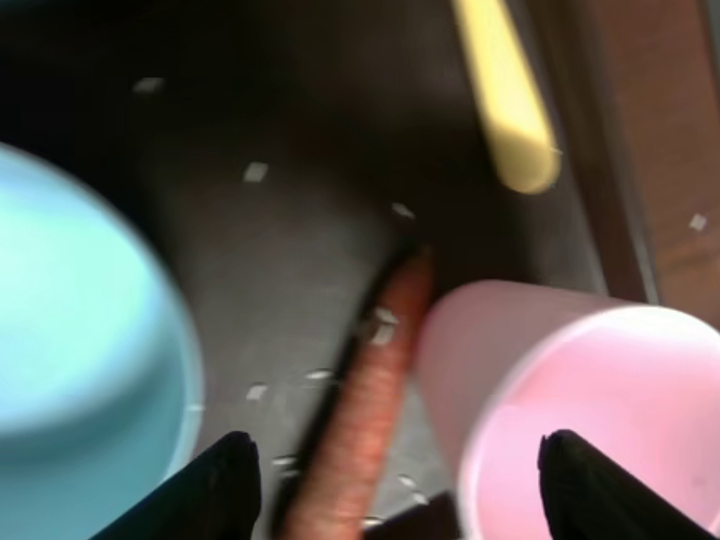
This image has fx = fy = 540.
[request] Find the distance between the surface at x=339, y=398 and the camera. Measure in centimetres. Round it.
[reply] I'd estimate 18 centimetres.
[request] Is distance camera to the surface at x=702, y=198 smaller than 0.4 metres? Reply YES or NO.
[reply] YES
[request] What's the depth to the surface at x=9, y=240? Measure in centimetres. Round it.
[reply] I'd say 17 centimetres.
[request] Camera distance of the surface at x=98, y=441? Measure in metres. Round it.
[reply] The camera is 0.18 metres from the surface at x=98, y=441.
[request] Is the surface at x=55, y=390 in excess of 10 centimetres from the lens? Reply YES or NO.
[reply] YES
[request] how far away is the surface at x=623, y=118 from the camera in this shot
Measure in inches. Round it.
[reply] That's 8 inches.
